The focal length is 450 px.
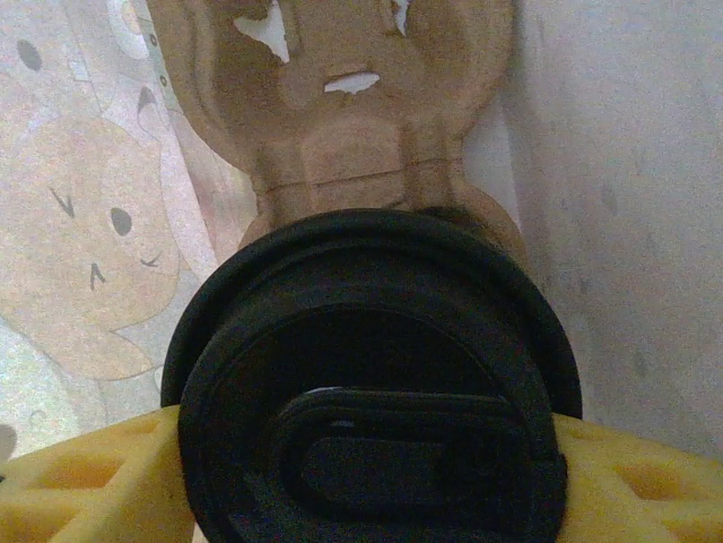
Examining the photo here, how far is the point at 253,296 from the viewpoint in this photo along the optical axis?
80 millimetres

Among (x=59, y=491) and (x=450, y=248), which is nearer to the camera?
(x=59, y=491)

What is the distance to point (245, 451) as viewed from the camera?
3.21 inches

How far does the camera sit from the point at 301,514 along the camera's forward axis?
0.268 ft

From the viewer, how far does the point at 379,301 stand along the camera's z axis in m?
0.073

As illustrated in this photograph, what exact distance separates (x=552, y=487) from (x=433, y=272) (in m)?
0.042

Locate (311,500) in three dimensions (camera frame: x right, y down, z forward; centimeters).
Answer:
(-0.9, 4.3, 8.2)

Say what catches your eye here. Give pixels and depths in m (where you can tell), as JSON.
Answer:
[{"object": "brown moulded cup carrier", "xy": [338, 102]}, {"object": "takeout coffee", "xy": [372, 385], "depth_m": 0.079}]

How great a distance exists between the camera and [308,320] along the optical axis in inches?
2.99

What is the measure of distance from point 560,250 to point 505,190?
0.032m

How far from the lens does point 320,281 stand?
76 mm

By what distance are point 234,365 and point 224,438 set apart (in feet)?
0.048

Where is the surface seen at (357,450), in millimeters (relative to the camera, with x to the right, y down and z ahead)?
(0, 32, 79)

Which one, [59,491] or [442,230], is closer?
[59,491]

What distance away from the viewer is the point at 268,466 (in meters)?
0.080

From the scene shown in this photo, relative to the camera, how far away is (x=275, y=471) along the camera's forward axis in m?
0.079
